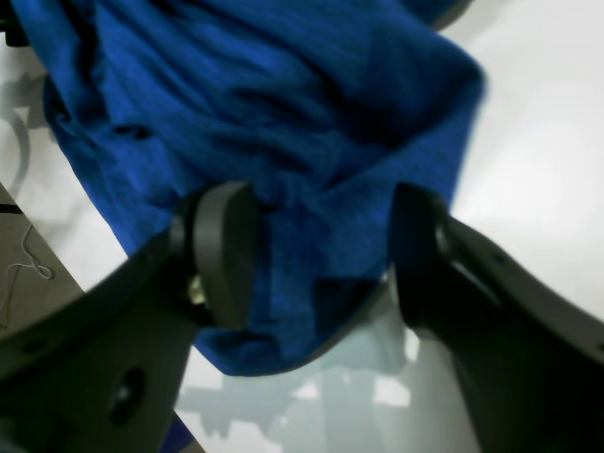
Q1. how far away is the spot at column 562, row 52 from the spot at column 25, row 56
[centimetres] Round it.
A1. 32cm

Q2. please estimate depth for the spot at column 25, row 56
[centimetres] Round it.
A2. 25cm

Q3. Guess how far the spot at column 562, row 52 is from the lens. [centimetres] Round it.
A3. 12cm

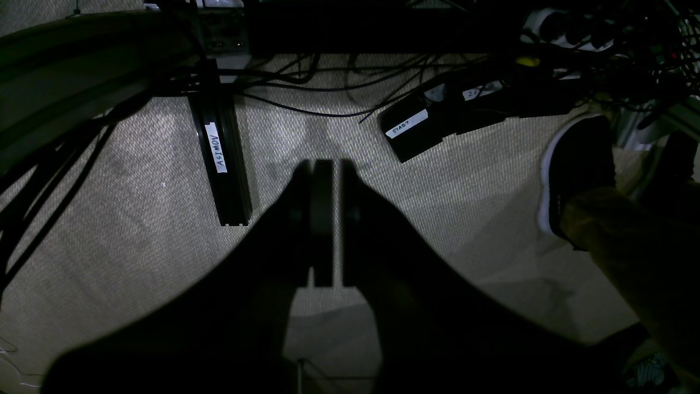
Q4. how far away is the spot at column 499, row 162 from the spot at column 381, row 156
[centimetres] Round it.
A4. 22cm

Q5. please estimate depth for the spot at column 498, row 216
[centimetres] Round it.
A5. 61cm

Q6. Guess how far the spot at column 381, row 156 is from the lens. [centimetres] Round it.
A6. 52cm

